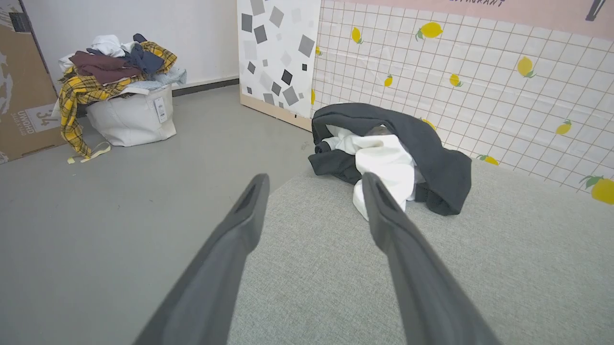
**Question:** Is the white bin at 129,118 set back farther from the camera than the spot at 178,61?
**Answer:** no

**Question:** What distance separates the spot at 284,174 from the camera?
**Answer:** 102.3 cm

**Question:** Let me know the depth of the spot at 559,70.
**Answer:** 67.4 cm

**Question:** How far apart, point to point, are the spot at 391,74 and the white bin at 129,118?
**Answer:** 115.2 cm

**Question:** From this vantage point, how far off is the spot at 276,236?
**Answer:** 27.9 cm

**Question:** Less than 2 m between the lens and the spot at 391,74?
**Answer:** yes

